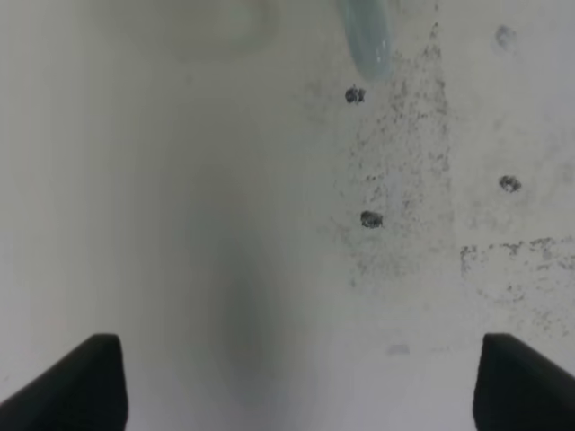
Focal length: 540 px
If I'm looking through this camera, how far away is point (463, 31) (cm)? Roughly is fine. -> Roughly 25 cm.
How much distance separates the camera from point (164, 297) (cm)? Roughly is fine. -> Roughly 29 cm.
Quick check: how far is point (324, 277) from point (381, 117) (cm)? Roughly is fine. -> Roughly 9 cm.
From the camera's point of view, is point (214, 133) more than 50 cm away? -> No.
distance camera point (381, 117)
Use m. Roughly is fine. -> Roughly 0.26 m.
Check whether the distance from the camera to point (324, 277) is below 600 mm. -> Yes.
